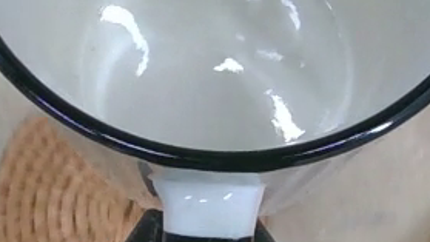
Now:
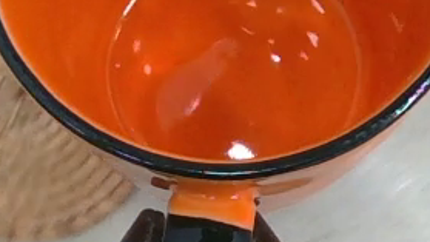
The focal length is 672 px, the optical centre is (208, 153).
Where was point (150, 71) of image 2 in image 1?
out of view
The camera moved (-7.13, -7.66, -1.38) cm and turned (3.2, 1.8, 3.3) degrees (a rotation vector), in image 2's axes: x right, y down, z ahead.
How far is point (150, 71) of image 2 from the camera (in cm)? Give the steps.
Same point in image 1: out of view, so can't triangulate
Depth ≈ 16.9 cm
